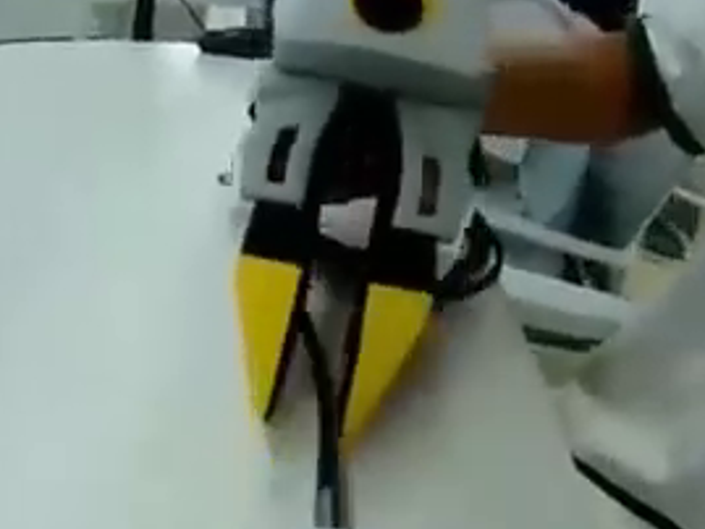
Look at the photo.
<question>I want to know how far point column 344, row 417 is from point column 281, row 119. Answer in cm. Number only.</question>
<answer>10.8</answer>
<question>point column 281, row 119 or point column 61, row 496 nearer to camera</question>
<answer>point column 61, row 496</answer>
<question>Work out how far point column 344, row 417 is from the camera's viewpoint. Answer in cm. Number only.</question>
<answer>16.1</answer>
